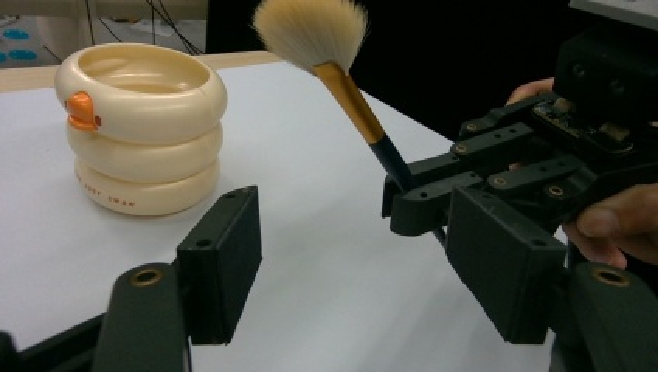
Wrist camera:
(1) distance camera the spot at pixel (188, 84)
(A) 55.0 cm (B) 116.7 cm (C) 26.0 cm (D) 12.2 cm
Solution: (C)
(2) Along the viewing direction, how far away is the spot at pixel (582, 62)?
(A) 15.6 cm (B) 31.6 cm (C) 64.0 cm
Solution: (A)
(3) When you look at this picture and think about how far things are from the camera, which would you say is nearer, the spot at pixel (210, 137) or the spot at pixel (472, 166)?
(A) the spot at pixel (472, 166) (B) the spot at pixel (210, 137)
Solution: (A)
(4) If you measured from the camera, how much farther would the spot at pixel (458, 296) be than the spot at pixel (635, 73)?
(A) 6.1 cm (B) 13.3 cm
Solution: (B)
